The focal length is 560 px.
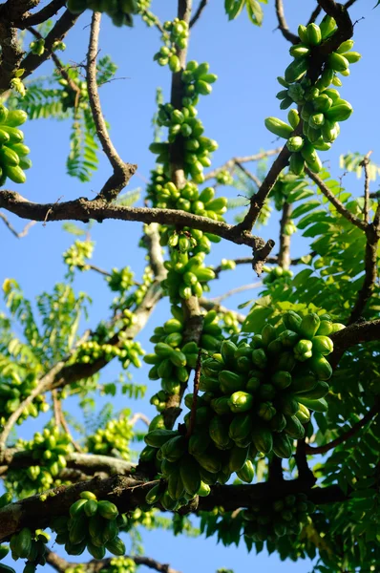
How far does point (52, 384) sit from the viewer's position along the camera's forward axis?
211 inches

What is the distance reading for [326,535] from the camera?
393 centimetres

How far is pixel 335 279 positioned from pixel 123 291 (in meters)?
3.47

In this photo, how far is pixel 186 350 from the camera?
369cm

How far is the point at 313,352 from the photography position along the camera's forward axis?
2.27 m

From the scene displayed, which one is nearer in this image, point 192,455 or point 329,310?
point 192,455

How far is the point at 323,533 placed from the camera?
3916 mm

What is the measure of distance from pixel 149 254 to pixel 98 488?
4.14m

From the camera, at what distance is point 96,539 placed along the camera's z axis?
2.64 meters

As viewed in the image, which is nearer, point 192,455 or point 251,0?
point 192,455

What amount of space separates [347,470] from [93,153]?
367 cm

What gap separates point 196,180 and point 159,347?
5.82 feet

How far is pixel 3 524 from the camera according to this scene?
278cm

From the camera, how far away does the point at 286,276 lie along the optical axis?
514 centimetres

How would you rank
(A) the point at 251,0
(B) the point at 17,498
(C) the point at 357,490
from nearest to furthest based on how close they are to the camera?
1. (C) the point at 357,490
2. (A) the point at 251,0
3. (B) the point at 17,498

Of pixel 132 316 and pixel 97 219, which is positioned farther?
pixel 132 316

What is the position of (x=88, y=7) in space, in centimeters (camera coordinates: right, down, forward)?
(-52, -143, 288)

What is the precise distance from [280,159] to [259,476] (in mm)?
3365

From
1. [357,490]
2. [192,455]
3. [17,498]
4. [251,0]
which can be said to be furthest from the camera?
[17,498]

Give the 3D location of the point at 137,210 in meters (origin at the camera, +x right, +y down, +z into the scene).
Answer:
(-0.29, -0.42, 3.13)

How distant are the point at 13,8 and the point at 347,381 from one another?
2.69m

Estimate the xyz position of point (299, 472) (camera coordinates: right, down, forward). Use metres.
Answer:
(0.67, 1.14, 3.47)

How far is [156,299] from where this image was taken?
20.2 ft
